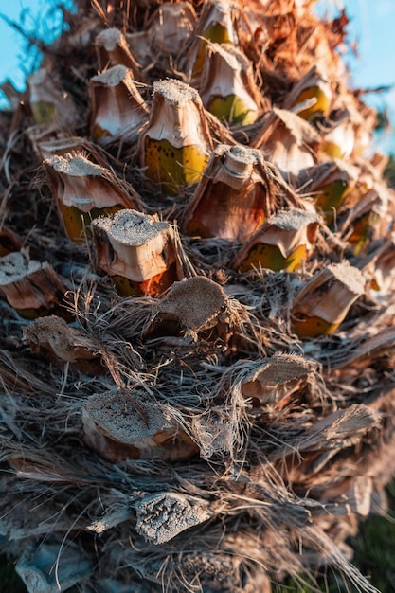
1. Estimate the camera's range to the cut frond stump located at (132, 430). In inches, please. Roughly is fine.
28 inches.
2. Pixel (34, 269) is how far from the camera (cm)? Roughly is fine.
75 centimeters.
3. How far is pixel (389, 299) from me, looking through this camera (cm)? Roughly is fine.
88 centimeters.
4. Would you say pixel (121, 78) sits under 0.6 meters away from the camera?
Nope.
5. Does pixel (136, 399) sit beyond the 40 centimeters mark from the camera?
Yep.
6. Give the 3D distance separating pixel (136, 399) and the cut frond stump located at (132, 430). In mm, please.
31 millimeters.
